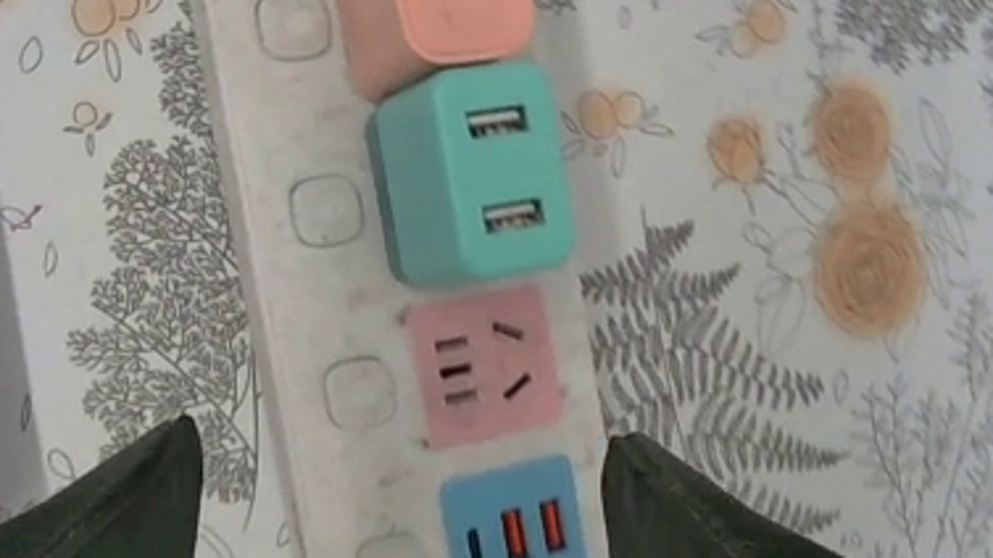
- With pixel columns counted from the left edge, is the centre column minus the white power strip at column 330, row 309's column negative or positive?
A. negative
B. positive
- B
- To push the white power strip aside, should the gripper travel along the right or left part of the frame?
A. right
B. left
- B
